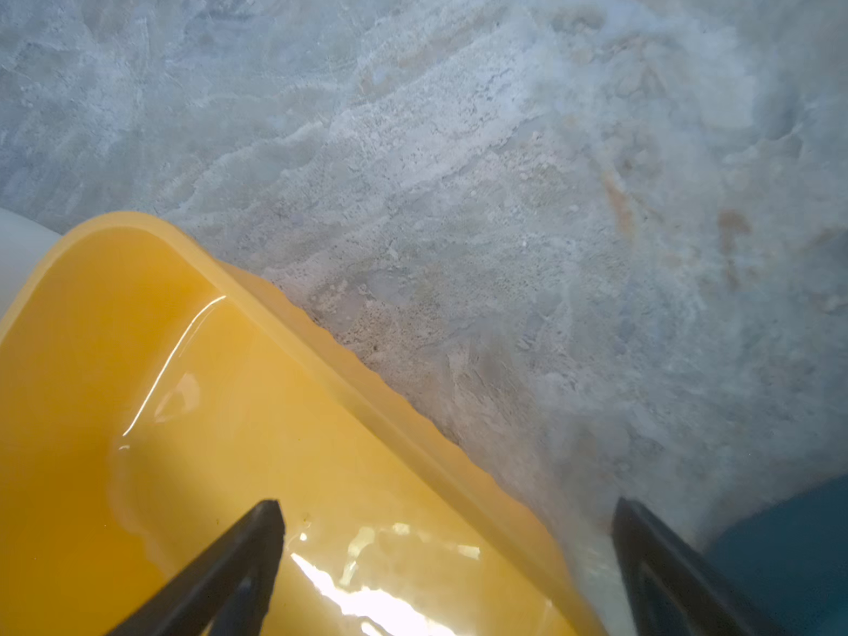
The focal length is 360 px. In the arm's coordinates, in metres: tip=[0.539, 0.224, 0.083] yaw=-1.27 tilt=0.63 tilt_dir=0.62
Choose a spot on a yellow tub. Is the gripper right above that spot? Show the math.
Yellow tub: pixel (160, 400)
Going straight down, the gripper lands at: (479, 458)
Offset right in the image ~ -0.163 m
Offset up in the image ~ 0.022 m
Image right, in the arm's axes = (cos(yaw), sin(yaw)) = (cos(-1.27), sin(-1.27)) = (0.296, -0.955)
Image up, in the arm's axes = (-sin(yaw), cos(yaw)) = (0.955, 0.296)
Move = offset right * image right + offset up * image up = -0.163 * (0.296, -0.955) + 0.022 * (0.955, 0.296) = (-0.027, 0.162) m
Goal = tip + move = (0.539, 0.224) + (-0.027, 0.162) = (0.512, 0.386) m
Distance to move = sqrt((-0.027)**2 + 0.162**2) = 0.164 m
Lined up (within 0.02 m)? 0.164 >= 0.02, so no
